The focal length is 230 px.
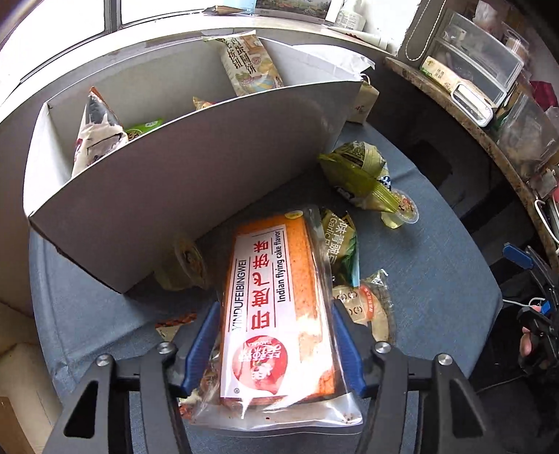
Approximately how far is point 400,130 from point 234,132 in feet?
3.667

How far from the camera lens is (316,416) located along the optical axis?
72 mm

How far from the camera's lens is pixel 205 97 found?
27.9cm

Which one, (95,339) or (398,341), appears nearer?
(95,339)

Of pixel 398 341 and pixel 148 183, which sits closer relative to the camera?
pixel 148 183

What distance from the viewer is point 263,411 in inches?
3.00

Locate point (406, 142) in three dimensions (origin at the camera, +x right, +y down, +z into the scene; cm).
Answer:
(75.4, -51.8, 112.0)

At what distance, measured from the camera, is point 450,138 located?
870mm

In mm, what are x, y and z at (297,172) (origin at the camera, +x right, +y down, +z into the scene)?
(20, -61, 246)

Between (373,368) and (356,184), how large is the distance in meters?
0.184

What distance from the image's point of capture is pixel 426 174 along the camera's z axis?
110.2 cm

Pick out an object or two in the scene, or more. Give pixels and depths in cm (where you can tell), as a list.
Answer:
- cluttered stone shelf (504, 113)
- garlic pea packet (339, 237): 18.0 cm
- grey cardboard box (190, 168): 12.4 cm
- orange Indian flying cake pack (275, 306): 11.4 cm

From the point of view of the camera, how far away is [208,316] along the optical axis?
0.317ft

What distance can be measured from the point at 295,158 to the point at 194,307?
0.165 m

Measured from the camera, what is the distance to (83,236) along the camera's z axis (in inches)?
3.43

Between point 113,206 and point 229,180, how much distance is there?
8.8 centimetres

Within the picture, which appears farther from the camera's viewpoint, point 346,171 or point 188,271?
point 346,171

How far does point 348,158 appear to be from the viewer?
208 mm
